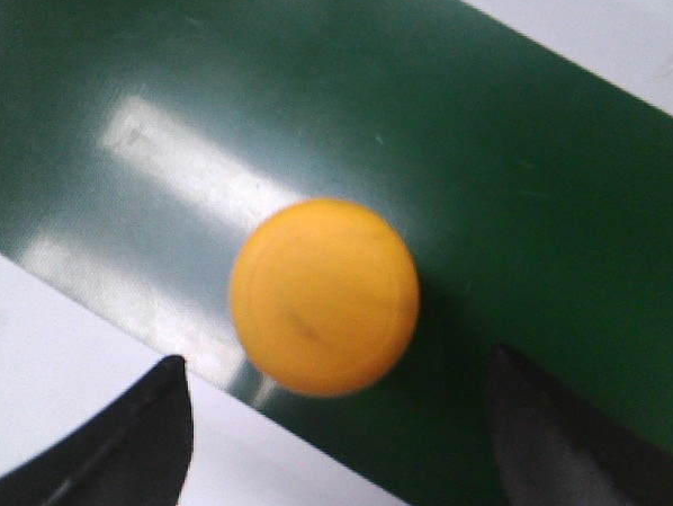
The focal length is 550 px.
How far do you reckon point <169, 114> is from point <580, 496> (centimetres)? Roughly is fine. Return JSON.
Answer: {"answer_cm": 16}
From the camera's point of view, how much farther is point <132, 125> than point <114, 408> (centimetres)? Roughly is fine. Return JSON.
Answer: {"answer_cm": 10}
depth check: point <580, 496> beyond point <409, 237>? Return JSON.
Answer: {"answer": false}
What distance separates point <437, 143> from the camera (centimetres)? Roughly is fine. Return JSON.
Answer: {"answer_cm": 18}
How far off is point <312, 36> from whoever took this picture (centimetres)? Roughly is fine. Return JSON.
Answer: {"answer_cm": 19}
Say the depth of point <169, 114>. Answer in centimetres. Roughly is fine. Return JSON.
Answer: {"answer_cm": 19}
